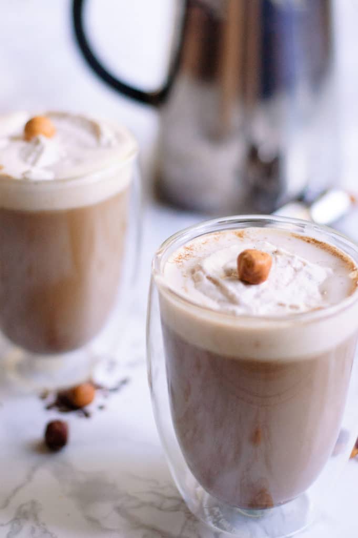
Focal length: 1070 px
Operator: Could you estimate how far the scattered hazelnut @ <253, 266> is from the camera? Give it in mm.
Robot: 427 millimetres
Operator: Can you tell how far point <79, 235> is from the camera? Give it in mm.
Robot: 561 millimetres
Operator: Is the gap between the camera and point <233, 269> smaller than 200 millimetres?
Robot: nope
Operator: I'm wondering how far point <79, 235> is from the scattered hazelnut @ <253, 266>. Give it in mm.
Robot: 159 millimetres
Operator: how far is it point <233, 269> to point <181, 261>
Give it in mm.
Robot: 26 millimetres
Operator: What's the camera depth reading for point <27, 411>? Give it in mm.
Robot: 561 millimetres
Operator: What distance is point <181, 261> from the camera at? Give it in mm.
Robot: 462 millimetres
